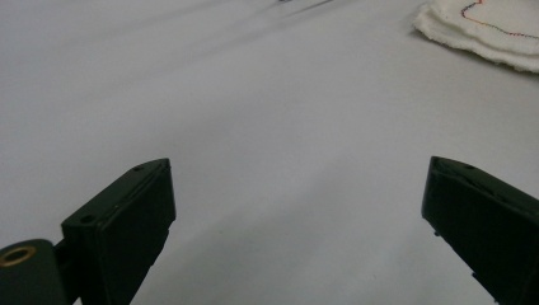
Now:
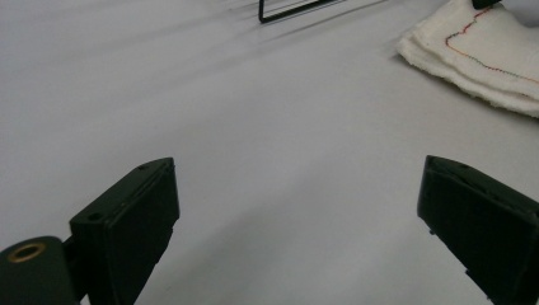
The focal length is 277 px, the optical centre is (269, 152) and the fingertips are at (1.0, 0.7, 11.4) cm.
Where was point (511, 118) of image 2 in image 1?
[535, 80]
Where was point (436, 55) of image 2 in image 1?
[457, 27]
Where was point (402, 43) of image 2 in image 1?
[420, 19]
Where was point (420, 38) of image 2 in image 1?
[439, 12]
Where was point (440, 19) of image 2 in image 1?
out of view
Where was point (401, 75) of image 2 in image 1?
[421, 51]
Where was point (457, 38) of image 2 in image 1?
[473, 9]
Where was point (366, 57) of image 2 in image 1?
[385, 34]
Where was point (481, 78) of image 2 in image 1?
[504, 45]
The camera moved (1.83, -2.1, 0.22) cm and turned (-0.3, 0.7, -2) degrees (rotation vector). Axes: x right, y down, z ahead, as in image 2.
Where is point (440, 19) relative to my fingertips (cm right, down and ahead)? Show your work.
In image 1: out of view, so can't triangulate
Depth ≈ 26.1 cm
Right of the camera ≈ 16.3 cm
Down from the camera ≈ -12.7 cm
Offset = (right, down, depth) - fingertips = (16.3, -12.7, 26.1) - (1.0, 0.7, 11.4) = (15.3, -13.4, 14.7) cm
Between the fingers? no
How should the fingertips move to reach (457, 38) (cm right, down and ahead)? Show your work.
In image 1: (473, 9)
Lens distortion: small
Corrected for the turn = (473, 9) rotated by (0.3, -0.7, 2) degrees = (473, 16)
Parallax in y = 16 - 38 = -22 px
Pixels from centre = 16 - 152 = -136 px
Depth = (focal length * move down - pixels from centre * move ahead) / parallax = (277 * (-2.1) - (-136) * 0.22) / (-22) = (-581.7 - (-29.92)) / (-22) = -551.78 / (-22) = 25.1 cm
Right of the camera ≈ 17.2 cm
Down from the camera ≈ -10.5 cm
Offset = (right, down, depth) - fingertips = (17.2, -10.5, 25.1) - (1.0, 0.7, 11.4) = (16.2, -11.2, 13.7) cm
Between the fingers? no
